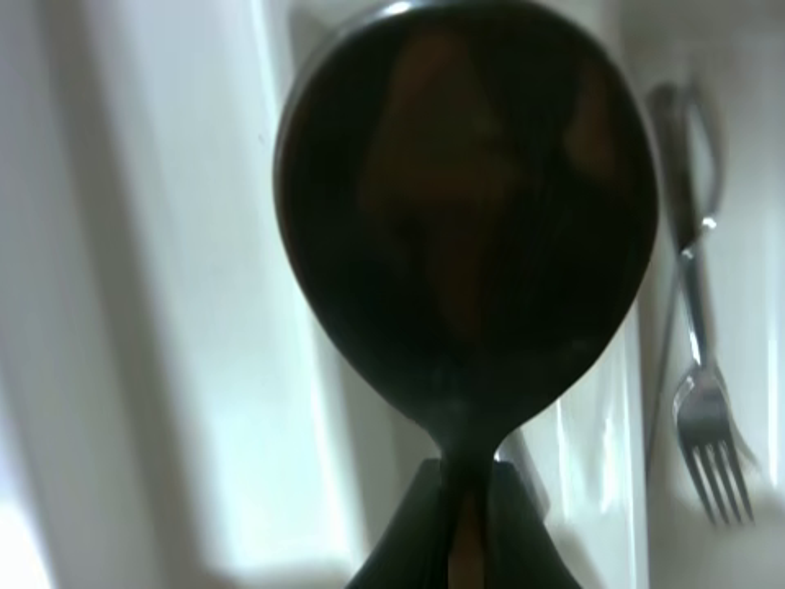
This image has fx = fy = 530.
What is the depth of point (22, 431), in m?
0.17
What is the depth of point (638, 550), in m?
0.20
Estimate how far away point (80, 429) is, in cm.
18.4
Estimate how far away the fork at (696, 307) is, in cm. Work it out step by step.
Real size ≈ 19.4 cm
Opposite edges: (671, 83), (719, 511)
Apparent size = √((719 − 671)² + (511 − 83)²) = 431 px
Distance = focal length × real size ÷ apparent size = 530 × 19.4 ÷ 431 = 23.9 cm
